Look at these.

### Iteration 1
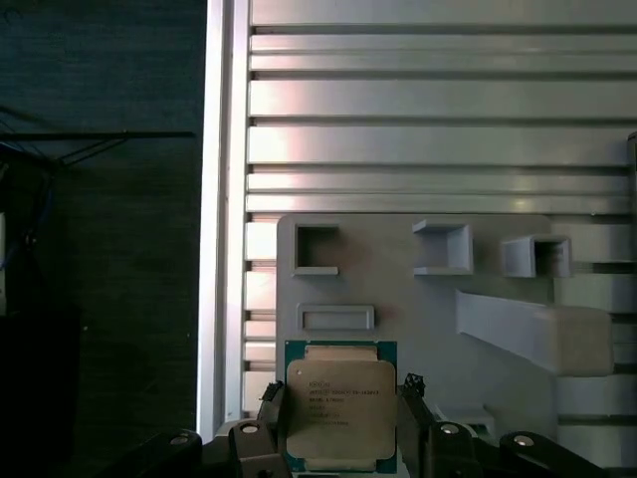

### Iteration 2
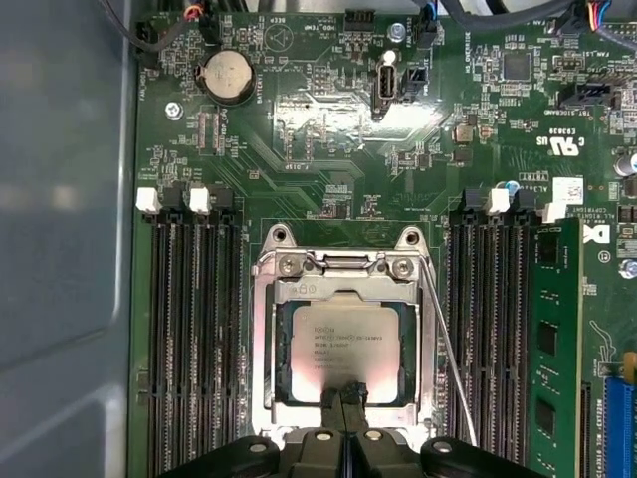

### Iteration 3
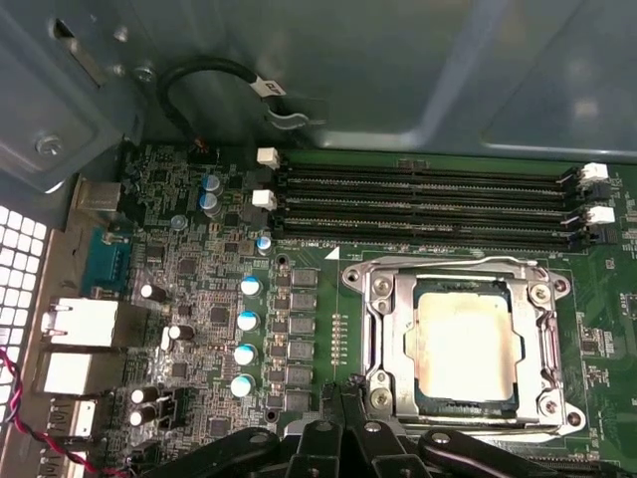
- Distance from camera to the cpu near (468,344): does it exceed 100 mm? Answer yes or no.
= Yes.
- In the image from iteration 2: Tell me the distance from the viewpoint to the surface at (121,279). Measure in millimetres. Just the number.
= 162
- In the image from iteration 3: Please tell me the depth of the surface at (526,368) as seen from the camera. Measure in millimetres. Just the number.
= 163
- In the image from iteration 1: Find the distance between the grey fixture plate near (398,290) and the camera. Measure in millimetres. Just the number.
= 309
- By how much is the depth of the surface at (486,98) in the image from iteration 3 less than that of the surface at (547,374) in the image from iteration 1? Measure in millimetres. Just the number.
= 149
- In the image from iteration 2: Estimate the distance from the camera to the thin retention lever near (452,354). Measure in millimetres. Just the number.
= 164
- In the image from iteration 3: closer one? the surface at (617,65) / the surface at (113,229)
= surface at (617,65)
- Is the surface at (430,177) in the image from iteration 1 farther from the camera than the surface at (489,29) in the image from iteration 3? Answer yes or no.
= Yes.
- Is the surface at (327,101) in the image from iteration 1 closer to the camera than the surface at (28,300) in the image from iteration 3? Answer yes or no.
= No.
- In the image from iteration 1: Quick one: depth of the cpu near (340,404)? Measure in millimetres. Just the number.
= 154
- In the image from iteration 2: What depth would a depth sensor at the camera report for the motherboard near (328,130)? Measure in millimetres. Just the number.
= 168
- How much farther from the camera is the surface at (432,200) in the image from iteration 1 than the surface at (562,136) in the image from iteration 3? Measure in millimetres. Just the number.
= 141
